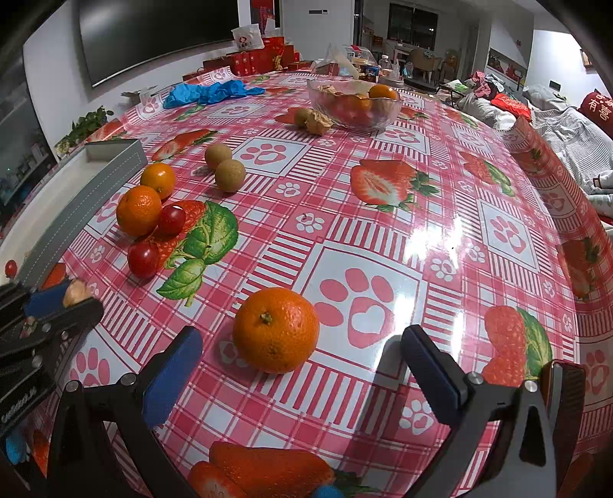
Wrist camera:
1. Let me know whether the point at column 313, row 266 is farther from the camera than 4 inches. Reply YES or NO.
YES.
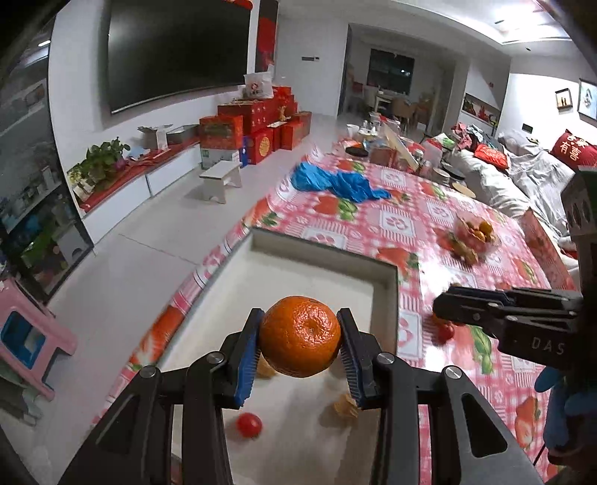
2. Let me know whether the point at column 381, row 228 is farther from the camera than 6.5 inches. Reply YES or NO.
YES.
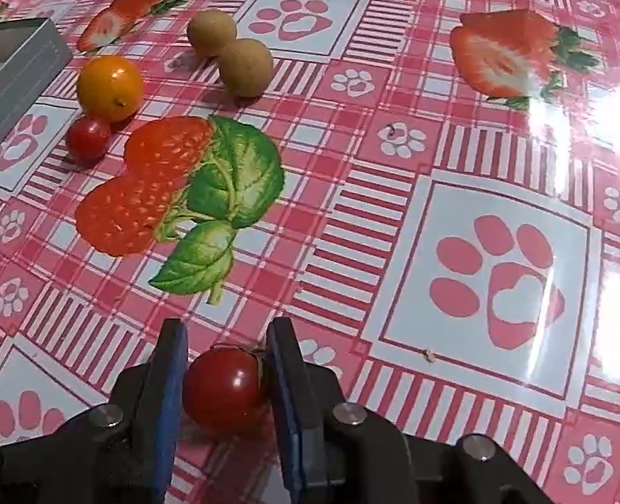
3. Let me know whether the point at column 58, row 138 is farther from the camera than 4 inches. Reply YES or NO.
YES.
